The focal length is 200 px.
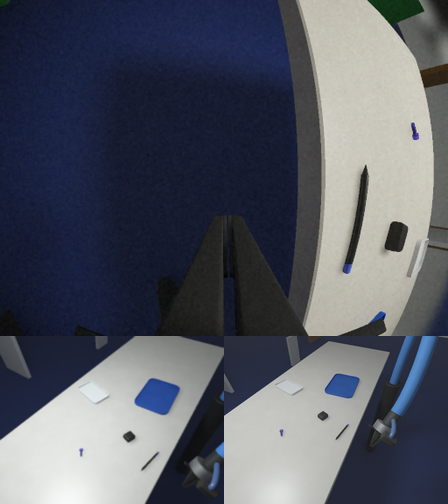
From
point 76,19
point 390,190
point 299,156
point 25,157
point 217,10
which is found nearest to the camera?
point 299,156

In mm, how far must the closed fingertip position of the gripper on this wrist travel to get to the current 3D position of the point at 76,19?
1115

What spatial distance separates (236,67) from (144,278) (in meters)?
1.022

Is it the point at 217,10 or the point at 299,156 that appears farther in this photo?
the point at 217,10

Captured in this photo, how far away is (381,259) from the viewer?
0.177 meters

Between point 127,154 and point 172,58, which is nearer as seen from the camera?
point 127,154

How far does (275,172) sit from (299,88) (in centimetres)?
78.8

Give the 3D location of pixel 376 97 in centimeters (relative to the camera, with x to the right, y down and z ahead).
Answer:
(17.4, -8.0, 16.6)

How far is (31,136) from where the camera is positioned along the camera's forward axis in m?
0.514

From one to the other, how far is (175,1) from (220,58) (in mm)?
413

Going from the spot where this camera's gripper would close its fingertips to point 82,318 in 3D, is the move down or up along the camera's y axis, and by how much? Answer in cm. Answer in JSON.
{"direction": "down", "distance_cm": 68.1}

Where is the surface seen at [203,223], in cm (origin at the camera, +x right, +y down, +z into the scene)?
(-8.4, 22.7, 77.9)

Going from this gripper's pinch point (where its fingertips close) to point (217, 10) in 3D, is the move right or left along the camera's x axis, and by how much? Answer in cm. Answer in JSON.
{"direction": "left", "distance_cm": 3.6}

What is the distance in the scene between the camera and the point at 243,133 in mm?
846

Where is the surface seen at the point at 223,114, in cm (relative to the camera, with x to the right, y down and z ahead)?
(-0.2, -22.9, 81.3)

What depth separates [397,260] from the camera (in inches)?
8.20

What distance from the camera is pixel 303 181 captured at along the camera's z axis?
0.480ft

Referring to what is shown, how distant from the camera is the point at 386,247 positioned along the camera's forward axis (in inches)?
6.75

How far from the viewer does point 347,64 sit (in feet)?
0.478

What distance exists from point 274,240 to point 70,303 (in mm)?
1046

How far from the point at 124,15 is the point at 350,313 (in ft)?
3.902

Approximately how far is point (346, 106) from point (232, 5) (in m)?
1.106

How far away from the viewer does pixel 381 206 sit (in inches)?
6.54

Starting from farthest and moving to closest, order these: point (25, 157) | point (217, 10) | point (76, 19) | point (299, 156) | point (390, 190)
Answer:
point (217, 10)
point (76, 19)
point (25, 157)
point (390, 190)
point (299, 156)

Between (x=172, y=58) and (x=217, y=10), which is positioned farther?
(x=217, y=10)

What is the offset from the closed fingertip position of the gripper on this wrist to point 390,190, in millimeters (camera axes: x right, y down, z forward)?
(200, 3, 83)

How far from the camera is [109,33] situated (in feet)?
2.043
